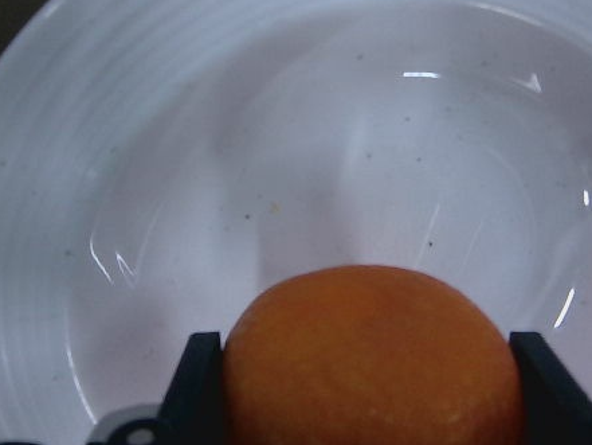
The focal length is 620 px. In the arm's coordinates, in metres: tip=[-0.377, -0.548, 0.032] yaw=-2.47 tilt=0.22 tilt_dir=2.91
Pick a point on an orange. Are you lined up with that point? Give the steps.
Orange: at (369, 365)
Going straight down, the gripper lands at: (345, 316)
Offset right in the image ≈ -0.005 m (measured parallel to the ground, though from here the point appears right of the landing spot)
Offset up in the image ≈ 0.022 m (measured parallel to the ground, though from here the point appears below the landing spot)
Image right, in the arm's axes = (cos(yaw), sin(yaw)) = (cos(-2.47), sin(-2.47)) = (-0.783, -0.622)
Image up, in the arm's axes = (-sin(yaw), cos(yaw)) = (0.622, -0.783)
Move = offset right × image right + offset up × image up = -0.005 × (-0.783, -0.622) + 0.022 × (0.622, -0.783) = (0.018, -0.014) m
Target = tip + move = (-0.377, -0.548) + (0.018, -0.014) = (-0.359, -0.562) m
Distance to move = √(0.018² + (-0.014)²) = 0.023 m
Lined up (within 0.02 m)? 0.023 ≥ 0.02, so no
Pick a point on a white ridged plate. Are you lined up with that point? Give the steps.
White ridged plate: at (42, 218)
Going straight down, the gripper lands at: (345, 316)
Offset right in the image ≈ -0.074 m
Offset up in the image ≈ 0.043 m
Image right, in the arm's axes = (cos(yaw), sin(yaw)) = (cos(-2.47), sin(-2.47)) = (-0.783, -0.622)
Image up, in the arm's axes = (-sin(yaw), cos(yaw)) = (0.622, -0.783)
Move = offset right × image right + offset up × image up = -0.074 × (-0.783, -0.622) + 0.043 × (0.622, -0.783) = (0.085, 0.012) m
Target = tip + move = (-0.377, -0.548) + (0.085, 0.012) = (-0.292, -0.536) m
Distance to move = √(0.085² + 0.012²) = 0.086 m
Lined up (within 0.02 m)? 0.086 ≥ 0.02, so no
